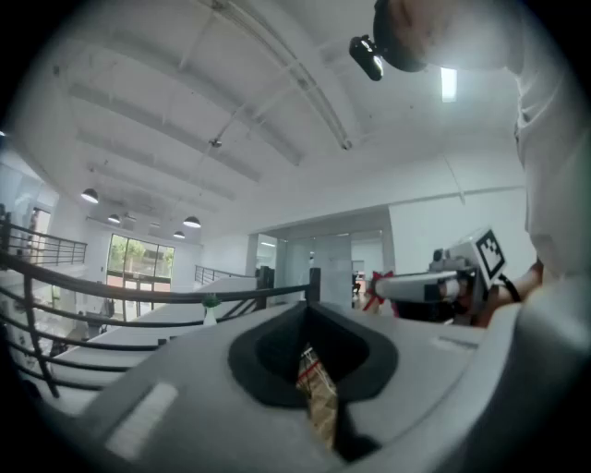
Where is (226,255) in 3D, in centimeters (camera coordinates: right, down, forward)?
(-285.3, 79.1, 493.1)

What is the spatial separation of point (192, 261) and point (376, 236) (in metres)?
8.75

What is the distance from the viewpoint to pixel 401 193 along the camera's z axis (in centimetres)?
179.9

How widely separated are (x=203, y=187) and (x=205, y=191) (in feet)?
1.40

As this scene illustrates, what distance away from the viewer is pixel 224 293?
3.698ft

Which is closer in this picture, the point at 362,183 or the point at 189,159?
the point at 362,183

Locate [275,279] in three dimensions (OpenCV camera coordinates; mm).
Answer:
(-1023, 1785, 5362)

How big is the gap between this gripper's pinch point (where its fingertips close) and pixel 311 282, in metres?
2.43

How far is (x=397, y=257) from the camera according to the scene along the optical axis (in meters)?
1.74

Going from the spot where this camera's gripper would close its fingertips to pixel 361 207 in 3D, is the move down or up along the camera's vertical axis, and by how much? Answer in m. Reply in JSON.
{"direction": "up", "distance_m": 0.497}

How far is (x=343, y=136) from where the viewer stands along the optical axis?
2172 mm

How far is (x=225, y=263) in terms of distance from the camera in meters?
4.87

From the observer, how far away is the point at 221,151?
9.732ft

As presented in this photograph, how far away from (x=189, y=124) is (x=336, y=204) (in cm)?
358.8

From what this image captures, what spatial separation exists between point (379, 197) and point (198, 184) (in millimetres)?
5196

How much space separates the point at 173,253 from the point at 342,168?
27.372 ft

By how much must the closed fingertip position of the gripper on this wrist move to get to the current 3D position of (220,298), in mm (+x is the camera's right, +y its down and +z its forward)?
(-713, 505, 941)

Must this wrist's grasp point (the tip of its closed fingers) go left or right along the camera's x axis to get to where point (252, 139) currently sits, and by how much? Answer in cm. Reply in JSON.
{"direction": "left", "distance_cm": 111.0}

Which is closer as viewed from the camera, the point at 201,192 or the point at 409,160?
the point at 409,160

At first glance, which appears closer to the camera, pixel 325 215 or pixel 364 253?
pixel 325 215

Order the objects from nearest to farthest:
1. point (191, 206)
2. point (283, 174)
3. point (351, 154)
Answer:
point (351, 154) < point (283, 174) < point (191, 206)

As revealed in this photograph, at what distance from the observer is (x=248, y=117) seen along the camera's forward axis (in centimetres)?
205.6

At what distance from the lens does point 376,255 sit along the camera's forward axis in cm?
442.3

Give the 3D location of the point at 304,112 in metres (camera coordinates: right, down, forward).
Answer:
(0.053, -2.224, 2.046)

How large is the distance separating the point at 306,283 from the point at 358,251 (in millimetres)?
2235

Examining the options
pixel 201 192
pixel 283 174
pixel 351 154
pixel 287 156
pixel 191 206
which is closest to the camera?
pixel 351 154

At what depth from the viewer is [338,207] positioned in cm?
237.6
